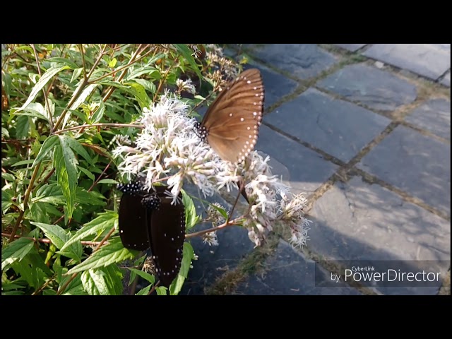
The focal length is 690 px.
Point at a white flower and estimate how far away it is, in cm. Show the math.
Location: (208, 171)
Edges: (140, 132), (308, 228)
Size in the image = sqrt((308 - 140)**2 + (228 - 132)**2) = 193 px
True size ~ 9.4 cm
Depth = focal length * true size / size in the image = 690 * 9.4 / 193 = 33.6 cm
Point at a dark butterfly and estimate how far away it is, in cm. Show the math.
Location: (153, 227)
Edges: (132, 182), (176, 275)
Size in the image = sqrt((176 - 132)**2 + (275 - 182)**2) = 103 px
True size ~ 4.6 cm
Depth = focal length * true size / size in the image = 690 * 4.6 / 103 = 30.8 cm
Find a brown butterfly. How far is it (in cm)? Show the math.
Location: (235, 117)
Edges: (220, 157), (253, 68)
Size in the image = sqrt((253 - 220)**2 + (157 - 68)**2) = 95 px
True size ~ 4.8 cm
Depth = focal length * true size / size in the image = 690 * 4.8 / 95 = 34.9 cm
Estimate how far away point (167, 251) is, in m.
0.306
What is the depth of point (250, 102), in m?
0.343
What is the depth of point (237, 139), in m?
0.346
